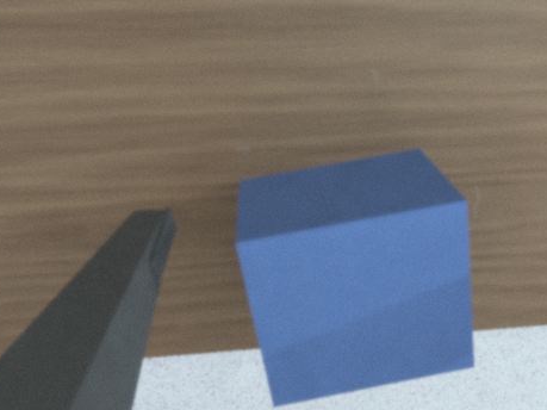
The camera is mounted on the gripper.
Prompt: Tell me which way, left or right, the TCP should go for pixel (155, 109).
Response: left

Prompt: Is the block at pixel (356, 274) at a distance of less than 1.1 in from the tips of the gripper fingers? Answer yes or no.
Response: yes

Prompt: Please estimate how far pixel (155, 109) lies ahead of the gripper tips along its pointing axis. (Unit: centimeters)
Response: 1.5

